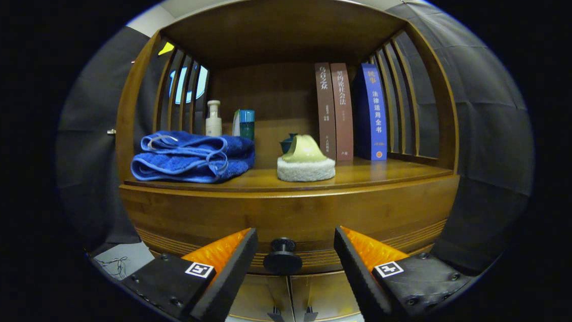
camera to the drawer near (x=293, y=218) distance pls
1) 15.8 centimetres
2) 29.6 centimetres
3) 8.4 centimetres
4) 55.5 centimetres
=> 1
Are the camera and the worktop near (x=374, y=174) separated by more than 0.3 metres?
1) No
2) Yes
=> 1
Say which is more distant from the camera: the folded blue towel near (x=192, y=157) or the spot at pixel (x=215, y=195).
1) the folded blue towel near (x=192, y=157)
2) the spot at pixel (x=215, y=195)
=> 1
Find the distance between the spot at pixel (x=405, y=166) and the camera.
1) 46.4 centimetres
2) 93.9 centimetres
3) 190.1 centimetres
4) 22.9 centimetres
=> 4
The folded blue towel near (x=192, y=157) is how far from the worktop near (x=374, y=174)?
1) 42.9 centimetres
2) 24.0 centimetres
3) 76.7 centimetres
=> 2
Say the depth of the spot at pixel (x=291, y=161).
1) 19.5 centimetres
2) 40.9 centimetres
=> 1
